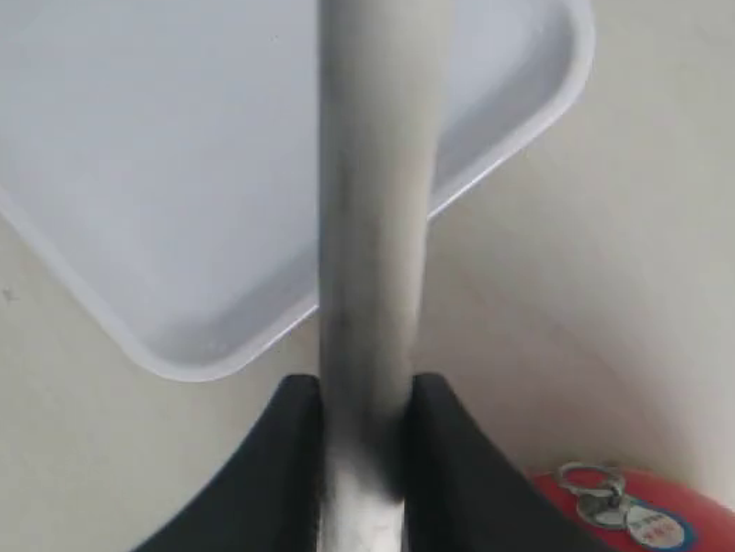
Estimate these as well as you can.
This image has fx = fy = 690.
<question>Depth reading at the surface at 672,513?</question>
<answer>Depth: 20.3 centimetres.</answer>
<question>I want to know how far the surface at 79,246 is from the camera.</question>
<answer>Roughly 24.3 centimetres.</answer>
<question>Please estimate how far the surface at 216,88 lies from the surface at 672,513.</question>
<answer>They're about 18.8 centimetres apart.</answer>
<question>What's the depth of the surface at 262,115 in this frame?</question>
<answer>Somewhere near 23.0 centimetres.</answer>
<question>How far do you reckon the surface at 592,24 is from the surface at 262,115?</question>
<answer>About 11.1 centimetres, straight-line.</answer>
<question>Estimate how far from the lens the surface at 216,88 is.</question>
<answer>Its depth is about 22.8 centimetres.</answer>
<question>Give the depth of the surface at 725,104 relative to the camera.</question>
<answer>The surface at 725,104 sits about 22.7 centimetres away.</answer>
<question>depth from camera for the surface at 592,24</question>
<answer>It's about 22.2 centimetres away.</answer>
